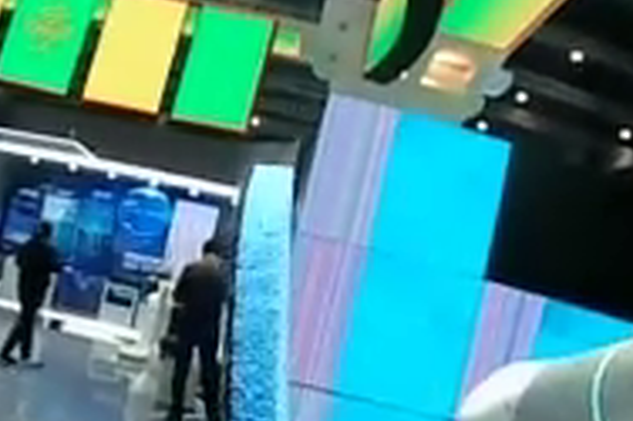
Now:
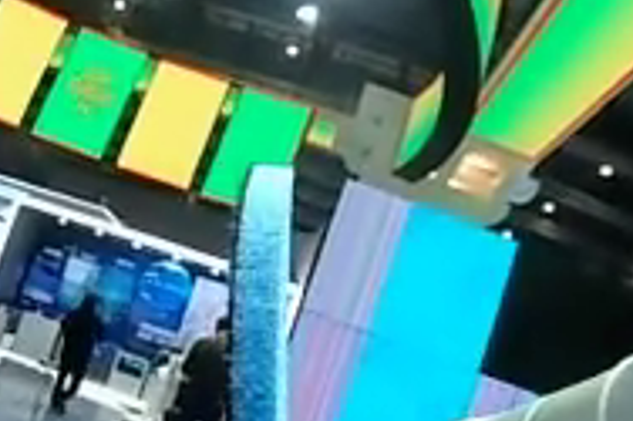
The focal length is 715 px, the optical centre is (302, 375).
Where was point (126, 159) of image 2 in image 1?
[91, 91]
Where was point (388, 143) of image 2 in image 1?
[356, 47]
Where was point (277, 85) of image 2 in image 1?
[237, 0]
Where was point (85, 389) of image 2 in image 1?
[74, 324]
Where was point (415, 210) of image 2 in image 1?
[401, 119]
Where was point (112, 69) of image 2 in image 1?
[68, 3]
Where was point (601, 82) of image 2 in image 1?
out of view
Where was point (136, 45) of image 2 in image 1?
out of view
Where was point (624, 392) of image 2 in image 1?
out of view
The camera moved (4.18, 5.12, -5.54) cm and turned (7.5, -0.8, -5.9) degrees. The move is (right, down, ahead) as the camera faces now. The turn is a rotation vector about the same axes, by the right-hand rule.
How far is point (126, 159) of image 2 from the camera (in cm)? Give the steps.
Match in image 1: (91, 91)
Lens distortion: too large to triangulate
Depth ≈ 640.3 cm
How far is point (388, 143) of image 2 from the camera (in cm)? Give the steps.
Match in image 1: (356, 47)
Lens distortion: too large to triangulate
Depth ≈ 654.2 cm
